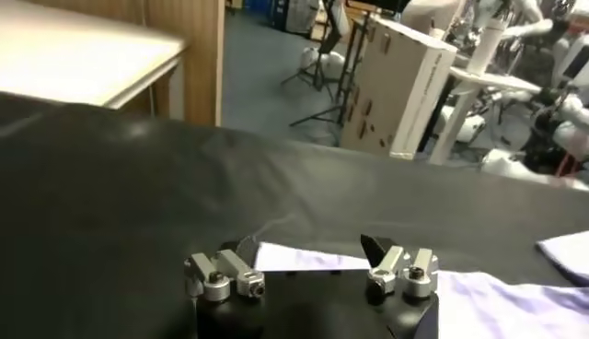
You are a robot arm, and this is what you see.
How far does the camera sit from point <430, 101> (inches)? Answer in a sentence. In camera coordinates, point <430, 101> has a depth of 44.7 inches.
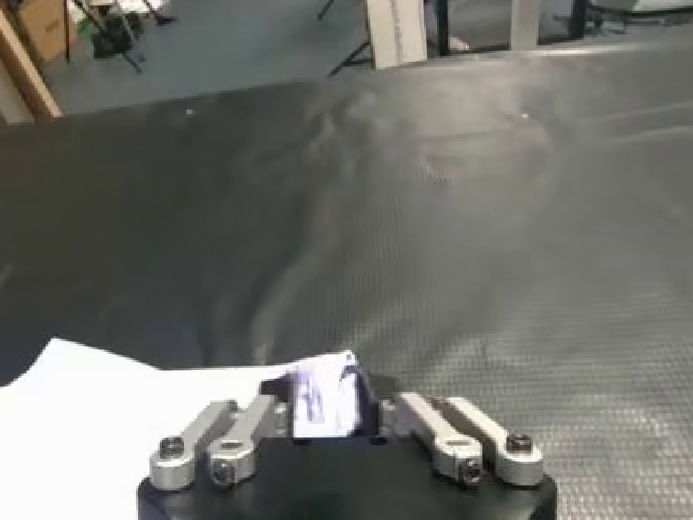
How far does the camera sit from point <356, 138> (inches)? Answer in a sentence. In camera coordinates, point <356, 138> has a depth of 15.4 inches.
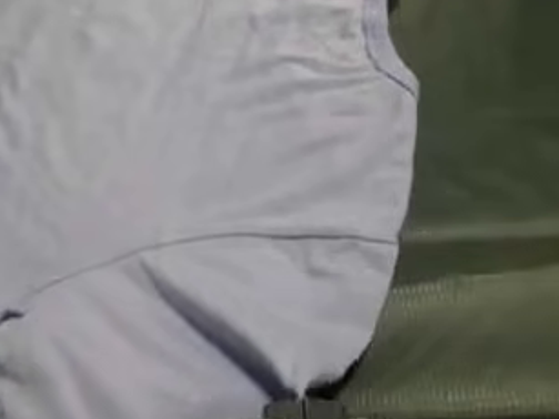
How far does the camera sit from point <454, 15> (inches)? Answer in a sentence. In camera coordinates, point <454, 15> has a depth of 19.3 inches.
